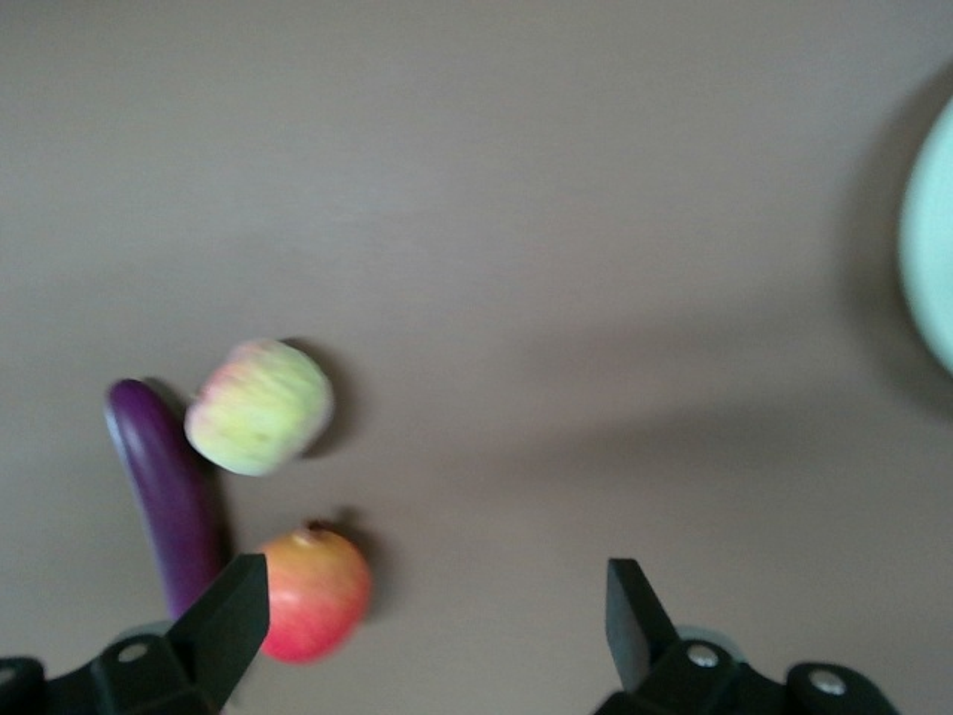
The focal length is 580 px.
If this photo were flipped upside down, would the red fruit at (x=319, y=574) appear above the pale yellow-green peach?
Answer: yes
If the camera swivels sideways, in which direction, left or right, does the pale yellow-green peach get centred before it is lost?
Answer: left
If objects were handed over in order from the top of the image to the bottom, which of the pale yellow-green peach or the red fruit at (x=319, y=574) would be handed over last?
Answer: the red fruit
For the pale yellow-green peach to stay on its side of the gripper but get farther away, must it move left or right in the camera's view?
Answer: left
